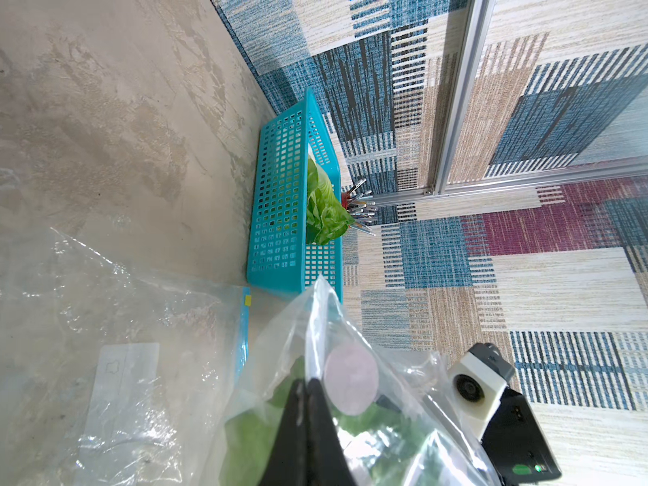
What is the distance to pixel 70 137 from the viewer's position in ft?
0.614

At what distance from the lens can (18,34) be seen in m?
0.160

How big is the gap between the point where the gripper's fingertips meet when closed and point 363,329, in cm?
81.8

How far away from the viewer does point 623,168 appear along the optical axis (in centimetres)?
77.4

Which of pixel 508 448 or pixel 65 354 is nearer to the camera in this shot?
pixel 65 354

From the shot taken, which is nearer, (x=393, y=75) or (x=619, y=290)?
(x=393, y=75)

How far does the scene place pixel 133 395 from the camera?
222mm

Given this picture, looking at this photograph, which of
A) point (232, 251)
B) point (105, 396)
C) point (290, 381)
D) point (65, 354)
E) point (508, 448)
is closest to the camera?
point (290, 381)

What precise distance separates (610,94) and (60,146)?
34.57 inches

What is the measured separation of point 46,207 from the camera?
17.1cm

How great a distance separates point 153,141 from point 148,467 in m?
0.279

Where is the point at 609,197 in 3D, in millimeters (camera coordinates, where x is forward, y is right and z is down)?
(785, 772, -117)

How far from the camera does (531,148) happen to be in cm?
72.1

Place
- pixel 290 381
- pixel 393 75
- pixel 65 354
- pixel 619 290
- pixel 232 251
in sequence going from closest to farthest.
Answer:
pixel 290 381 → pixel 65 354 → pixel 232 251 → pixel 393 75 → pixel 619 290

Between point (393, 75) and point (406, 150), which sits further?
point (406, 150)

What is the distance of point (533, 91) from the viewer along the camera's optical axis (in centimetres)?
56.2

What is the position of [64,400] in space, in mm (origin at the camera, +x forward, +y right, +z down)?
(175, -175, 100)

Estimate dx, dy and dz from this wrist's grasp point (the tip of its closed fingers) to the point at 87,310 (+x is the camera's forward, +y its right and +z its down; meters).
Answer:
(0.096, -0.169, -0.001)

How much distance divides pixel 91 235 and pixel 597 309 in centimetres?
101.9

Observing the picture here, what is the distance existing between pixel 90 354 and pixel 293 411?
203mm

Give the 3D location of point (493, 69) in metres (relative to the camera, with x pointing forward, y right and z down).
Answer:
(0.518, 0.313, -0.304)

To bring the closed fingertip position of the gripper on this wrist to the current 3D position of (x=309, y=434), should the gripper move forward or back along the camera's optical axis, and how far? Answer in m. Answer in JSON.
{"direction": "back", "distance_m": 0.025}

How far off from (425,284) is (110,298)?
2.669ft

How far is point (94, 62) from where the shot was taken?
8.11 inches

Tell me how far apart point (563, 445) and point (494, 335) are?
24.5cm

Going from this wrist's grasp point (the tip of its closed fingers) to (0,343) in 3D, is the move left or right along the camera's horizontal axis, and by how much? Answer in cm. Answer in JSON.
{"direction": "left", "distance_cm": 18.1}

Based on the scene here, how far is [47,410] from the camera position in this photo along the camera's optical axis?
0.543ft
